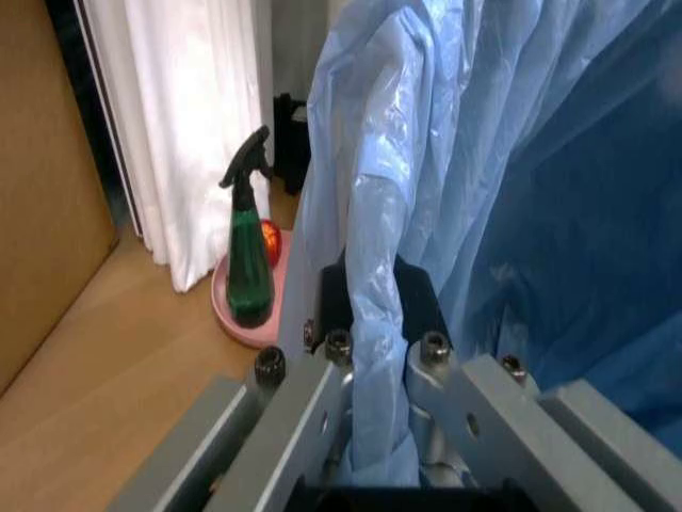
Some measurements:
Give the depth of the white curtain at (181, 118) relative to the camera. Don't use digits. fifty-one centimetres
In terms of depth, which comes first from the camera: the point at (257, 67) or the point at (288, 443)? the point at (288, 443)
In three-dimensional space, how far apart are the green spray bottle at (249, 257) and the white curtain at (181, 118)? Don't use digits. eighteen centimetres
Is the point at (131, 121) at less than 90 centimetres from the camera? yes
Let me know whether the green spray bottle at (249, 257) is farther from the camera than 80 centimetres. no
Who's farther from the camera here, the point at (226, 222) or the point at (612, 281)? the point at (226, 222)
